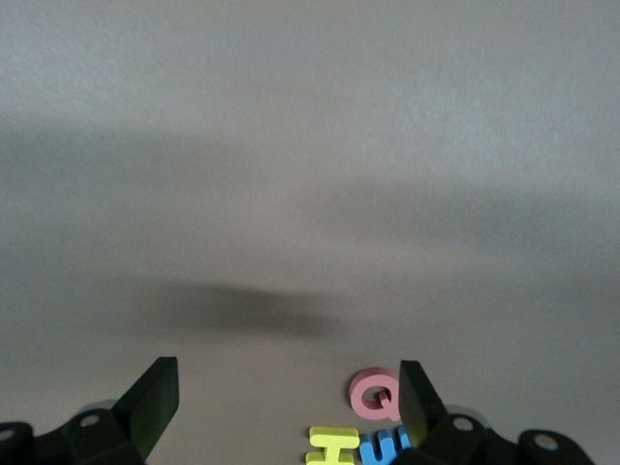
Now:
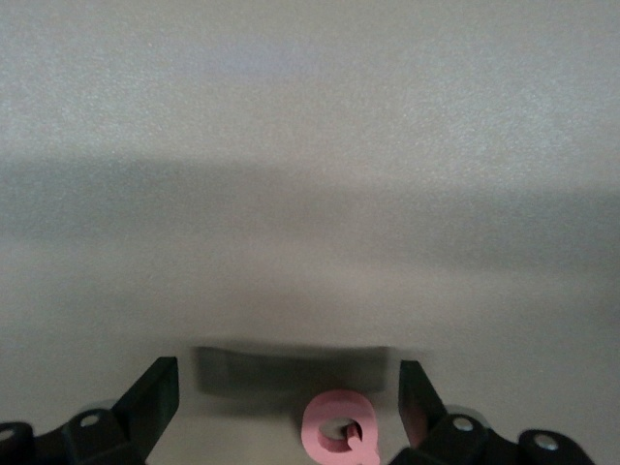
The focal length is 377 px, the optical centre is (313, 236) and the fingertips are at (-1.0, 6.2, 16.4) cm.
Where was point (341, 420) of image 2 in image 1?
[375, 388]
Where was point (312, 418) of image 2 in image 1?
[358, 386]
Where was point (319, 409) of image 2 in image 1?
[362, 381]
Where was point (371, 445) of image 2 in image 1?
[396, 404]
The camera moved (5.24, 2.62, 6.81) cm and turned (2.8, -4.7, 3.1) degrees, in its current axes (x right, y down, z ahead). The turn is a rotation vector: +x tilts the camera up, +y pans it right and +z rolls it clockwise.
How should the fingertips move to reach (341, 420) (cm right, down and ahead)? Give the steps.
In image 1: (375, 388)
Lens distortion: small
Corrected for the turn = (375, 388) rotated by (-2.8, 4.7, -3.1) degrees = (418, 408)
Disparity in x = 418 − 341 = 77 px
Pixels from centre = 418 − 313 = 105 px
Depth = (focal length × move right − pixels from centre × move ahead) ÷ disparity = (377 × 5.24 − 105 × 6.81) ÷ 77 = (1975.48 − 715.05) ÷ 77 = 1260.43 ÷ 77 = 16.4 cm
Right of the camera = (x − centre x) × depth ÷ focal length = (341 − 313) × 16.4 ÷ 377 = 1.2 cm
Down from the camera = (y − centre y) × depth ÷ focal length = (420 − 236) × 16.4 ÷ 377 = 8.0 cm
From the fingertips = (right, down, depth) − fingertips = (1.2, 8.0, 16.4) − (-1.0, 6.2, 16.4) = (2.2, 1.8, 0.0) cm
Is that point where the fingertips would close? no
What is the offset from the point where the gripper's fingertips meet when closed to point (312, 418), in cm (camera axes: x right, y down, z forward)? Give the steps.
In image 1: (358, 386)
Lens distortion: small
Corrected for the turn = (358, 386) rotated by (-2.8, 4.7, -3.1) degrees = (400, 407)
Disparity in x = 400 − 312 = 88 px
Pixels from centre = 400 − 313 = 87 px
Depth = (focal length × move right − pixels from centre × move ahead) ÷ disparity = (377 × 5.24 − 87 × 6.81) ÷ 88 = (1975.48 − 592.47) ÷ 88 = 1383.01 ÷ 88 = 15.7 cm
Right of the camera = (x − centre x) × depth ÷ focal length = (312 − 313) × 15.7 ÷ 377 = 0.0 cm
Down from the camera = (y − centre y) × depth ÷ focal length = (418 − 236) × 15.7 ÷ 377 = 7.6 cm
From the fingertips = (right, down, depth) − fingertips = (0.0, 7.6, 15.7) − (-1.0, 6.2, 16.4) = (1.0, 1.4, -0.7) cm
Is that point where the fingertips would close? maybe
